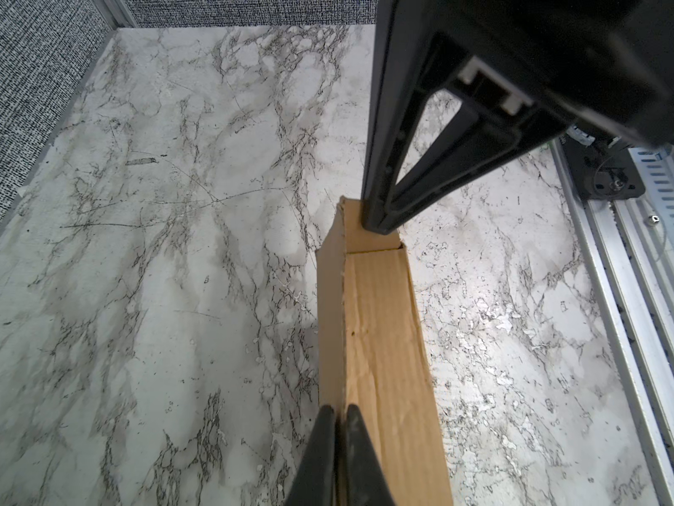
In this picture, how far from the camera is point (470, 166)? Roughly is fine. About 98 mm
In this picture, how far from the camera is point (225, 113)? Roughly is fine. About 412 mm
In this picture, how far from the camera is point (67, 98)? Roughly is fine. About 434 mm
In this picture, how far from the camera is point (426, 336)? Roughly is fine. About 280 mm
In this picture, how far from the camera is point (99, 17)? Roughly is fine. About 509 mm
In this picture, how far from the camera is point (144, 332)? Roughly is fine. About 290 mm
What's the camera depth reading for point (292, 322)? Roughly is fine. About 289 mm
Between point (225, 113) and point (67, 98), how far is it? Roughly is fine. About 254 mm
